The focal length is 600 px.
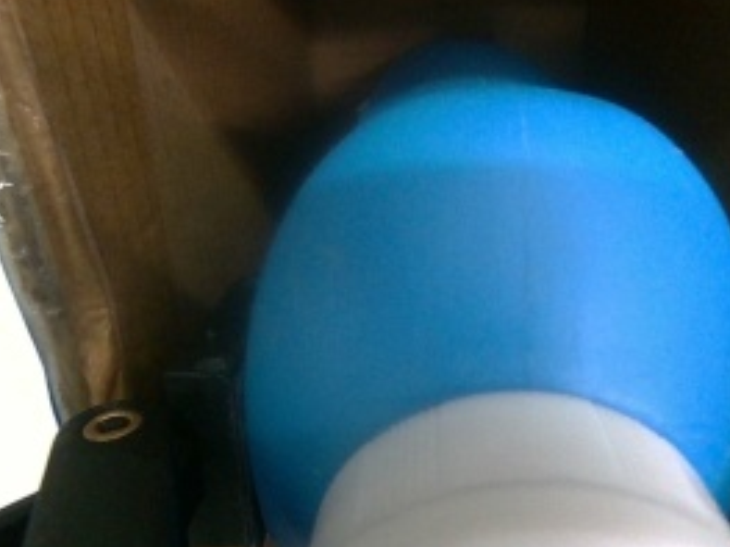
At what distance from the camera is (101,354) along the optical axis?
0.066 meters

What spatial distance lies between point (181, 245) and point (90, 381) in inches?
1.19

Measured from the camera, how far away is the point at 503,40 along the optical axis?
20.0 centimetres

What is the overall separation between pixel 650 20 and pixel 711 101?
1.61 inches

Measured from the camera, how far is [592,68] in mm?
188

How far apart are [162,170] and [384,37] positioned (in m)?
0.141

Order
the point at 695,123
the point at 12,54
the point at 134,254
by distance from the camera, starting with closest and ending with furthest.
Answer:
1. the point at 12,54
2. the point at 134,254
3. the point at 695,123

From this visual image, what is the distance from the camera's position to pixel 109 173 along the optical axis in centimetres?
6.8

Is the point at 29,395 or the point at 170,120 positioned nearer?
the point at 170,120

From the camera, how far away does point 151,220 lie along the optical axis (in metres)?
0.079

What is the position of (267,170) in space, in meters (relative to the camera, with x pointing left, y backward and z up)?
(0.021, -0.136, 0.023)

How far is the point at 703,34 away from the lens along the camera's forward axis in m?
0.114

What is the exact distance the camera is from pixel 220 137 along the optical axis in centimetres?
10.8

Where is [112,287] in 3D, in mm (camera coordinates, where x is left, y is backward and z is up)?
(28, -69, -2)

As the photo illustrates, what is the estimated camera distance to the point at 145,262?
7.8 cm

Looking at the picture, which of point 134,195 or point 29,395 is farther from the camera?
point 29,395

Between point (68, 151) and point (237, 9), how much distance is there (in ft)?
0.238

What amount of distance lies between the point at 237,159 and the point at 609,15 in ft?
0.399

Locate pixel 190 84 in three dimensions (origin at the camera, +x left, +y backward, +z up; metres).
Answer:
(0.027, -0.095, 0.029)

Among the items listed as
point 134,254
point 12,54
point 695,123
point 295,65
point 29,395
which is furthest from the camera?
point 29,395

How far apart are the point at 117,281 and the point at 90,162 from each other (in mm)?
14

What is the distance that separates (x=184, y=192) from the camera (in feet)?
0.299
